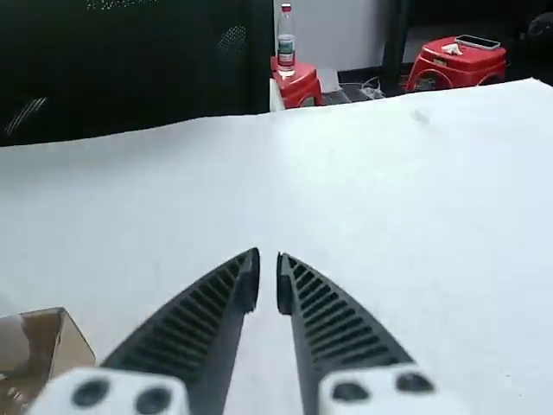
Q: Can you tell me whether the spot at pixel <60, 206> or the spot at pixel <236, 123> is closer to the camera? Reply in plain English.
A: The spot at pixel <60, 206>, by the look of it.
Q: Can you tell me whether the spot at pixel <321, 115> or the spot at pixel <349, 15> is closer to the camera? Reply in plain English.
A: The spot at pixel <321, 115>, by the look of it.
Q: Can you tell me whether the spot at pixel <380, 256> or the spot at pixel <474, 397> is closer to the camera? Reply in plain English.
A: The spot at pixel <474, 397>, by the look of it.
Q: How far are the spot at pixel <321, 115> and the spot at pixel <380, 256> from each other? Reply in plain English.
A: It's about 239 mm.
